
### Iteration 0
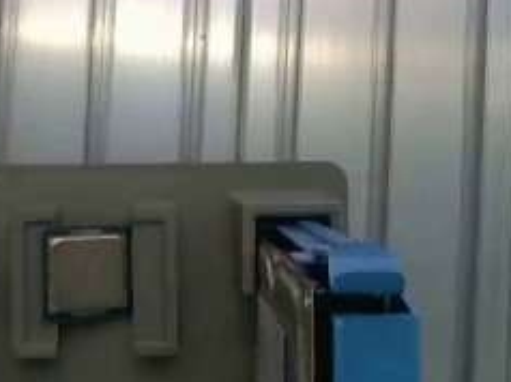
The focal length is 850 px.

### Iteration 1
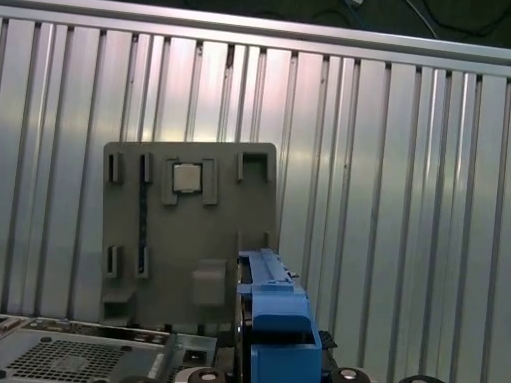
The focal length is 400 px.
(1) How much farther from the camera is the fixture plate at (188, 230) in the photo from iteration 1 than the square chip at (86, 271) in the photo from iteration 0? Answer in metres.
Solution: 0.139 m.
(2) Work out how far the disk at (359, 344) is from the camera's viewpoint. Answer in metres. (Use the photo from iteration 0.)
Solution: 0.197 m.
